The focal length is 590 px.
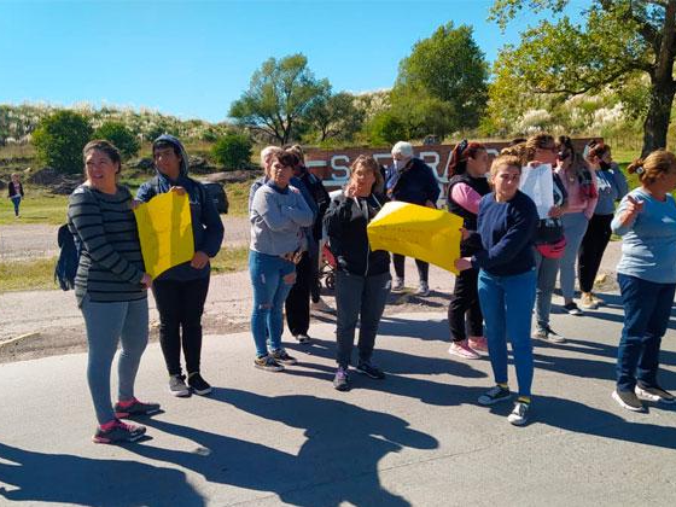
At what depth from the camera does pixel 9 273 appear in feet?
30.9

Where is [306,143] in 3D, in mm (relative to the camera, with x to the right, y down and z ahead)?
(-2704, -9236, 48992)

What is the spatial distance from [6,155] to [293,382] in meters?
41.4

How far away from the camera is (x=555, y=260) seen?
601 centimetres

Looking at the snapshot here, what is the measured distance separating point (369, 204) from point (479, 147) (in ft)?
3.98

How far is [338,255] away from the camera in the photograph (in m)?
4.66

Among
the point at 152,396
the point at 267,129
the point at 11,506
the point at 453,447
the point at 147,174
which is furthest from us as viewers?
the point at 267,129

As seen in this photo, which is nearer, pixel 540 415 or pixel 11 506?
pixel 11 506

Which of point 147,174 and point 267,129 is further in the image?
point 267,129

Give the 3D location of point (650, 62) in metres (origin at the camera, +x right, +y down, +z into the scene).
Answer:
(11.86, -7.29, 22.86)

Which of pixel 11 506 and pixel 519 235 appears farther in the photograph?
pixel 519 235

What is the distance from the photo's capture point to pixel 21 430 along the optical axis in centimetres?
389

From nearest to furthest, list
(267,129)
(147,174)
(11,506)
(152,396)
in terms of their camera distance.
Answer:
(11,506) → (152,396) → (147,174) → (267,129)

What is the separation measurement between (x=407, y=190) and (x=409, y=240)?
2195 mm

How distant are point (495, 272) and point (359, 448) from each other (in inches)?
61.7

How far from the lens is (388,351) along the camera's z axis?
5.65 meters

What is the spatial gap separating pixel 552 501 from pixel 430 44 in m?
59.6

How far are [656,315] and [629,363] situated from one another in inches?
15.6

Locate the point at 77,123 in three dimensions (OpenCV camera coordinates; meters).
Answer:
(-16.00, -7.98, 35.43)

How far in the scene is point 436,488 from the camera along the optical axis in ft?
10.8

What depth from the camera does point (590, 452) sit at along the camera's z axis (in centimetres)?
376

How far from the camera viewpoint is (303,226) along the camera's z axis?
5031 mm

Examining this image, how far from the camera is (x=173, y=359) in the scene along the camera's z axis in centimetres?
448
